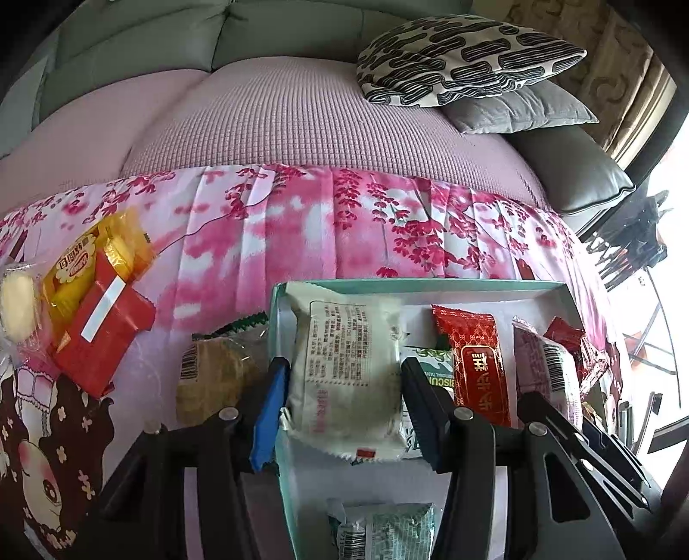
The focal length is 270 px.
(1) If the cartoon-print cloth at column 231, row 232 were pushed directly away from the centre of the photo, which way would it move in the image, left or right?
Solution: Left
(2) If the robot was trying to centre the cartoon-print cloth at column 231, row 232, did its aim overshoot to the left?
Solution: No
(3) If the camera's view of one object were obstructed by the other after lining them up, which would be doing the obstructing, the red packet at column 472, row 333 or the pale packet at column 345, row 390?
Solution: The pale packet
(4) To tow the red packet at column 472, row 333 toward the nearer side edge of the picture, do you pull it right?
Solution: Yes
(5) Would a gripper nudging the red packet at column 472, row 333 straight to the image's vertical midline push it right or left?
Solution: Left
